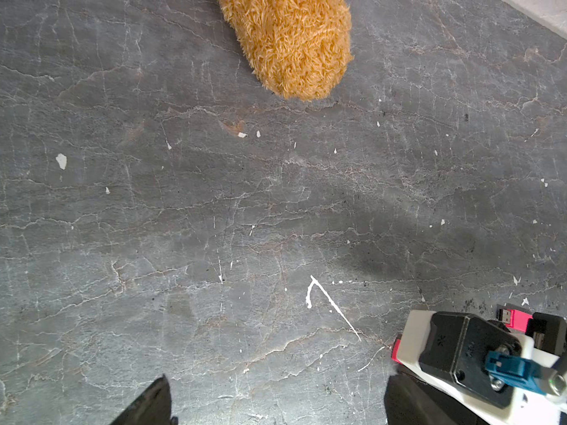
To bring the pink drive at pixel column 516, row 318 within the gripper's grasp, should the gripper travel toward the camera image's right side? Return JSON.
=> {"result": "yes"}
If the teddy bear at pixel column 289, row 47 drifted to the left in the image, would it gain clearance from the pink drive at pixel column 516, row 318? Return JSON.
=> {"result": "yes"}
With only the camera's flash lighting them and equally reflective surfaces, which should I tell someone will look dimmer, the teddy bear at pixel column 289, row 47 or the pink drive at pixel column 516, row 318? Return JSON.
=> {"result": "the pink drive"}
